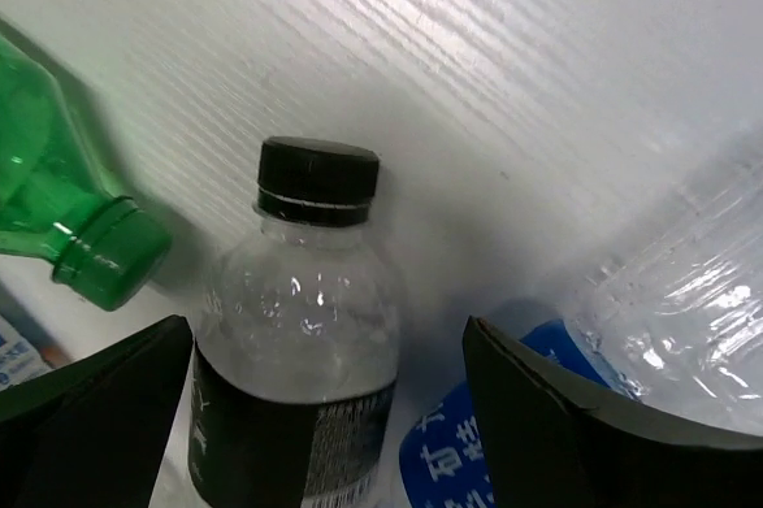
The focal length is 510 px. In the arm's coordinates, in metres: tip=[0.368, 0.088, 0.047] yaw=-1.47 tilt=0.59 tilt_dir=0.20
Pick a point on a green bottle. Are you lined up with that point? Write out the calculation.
Green bottle: at (16, 179)
Going straight down, the gripper lands at: (325, 329)
Gap right in the picture ≈ -0.080 m
Gap up in the picture ≈ 0.044 m
Picture right, in the arm's axes = (cos(yaw), sin(yaw)) = (cos(-1.47), sin(-1.47)) = (0.101, -0.995)
Picture up, in the arm's axes = (-sin(yaw), cos(yaw)) = (0.995, 0.101)
Move = gap right · picture right + gap up · picture up = -0.080 · (0.101, -0.995) + 0.044 · (0.995, 0.101) = (0.036, 0.084) m
Target = tip + move = (0.368, 0.088) + (0.036, 0.084) = (0.404, 0.172) m
Length of the move = √(0.036² + 0.084²) = 0.091 m
Lined up (within 0.02 m)? 0.091 ≥ 0.02, so no
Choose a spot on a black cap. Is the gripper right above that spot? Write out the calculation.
Black cap: at (313, 181)
Going straight down, the gripper lands at: (325, 329)
Gap right in the picture ≈ -0.003 m
Gap up in the picture ≈ 0.044 m
Picture right, in the arm's axes = (cos(yaw), sin(yaw)) = (cos(-1.47), sin(-1.47)) = (0.101, -0.995)
Picture up, in the arm's axes = (-sin(yaw), cos(yaw)) = (0.995, 0.101)
Move = gap right · picture right + gap up · picture up = -0.003 · (0.101, -0.995) + 0.044 · (0.995, 0.101) = (0.043, 0.007) m
Target = tip + move = (0.368, 0.088) + (0.043, 0.007) = (0.411, 0.095) m
Length of the move = √(0.043² + 0.007²) = 0.044 m
Lined up (within 0.02 m)? 0.044 ≥ 0.02, so no
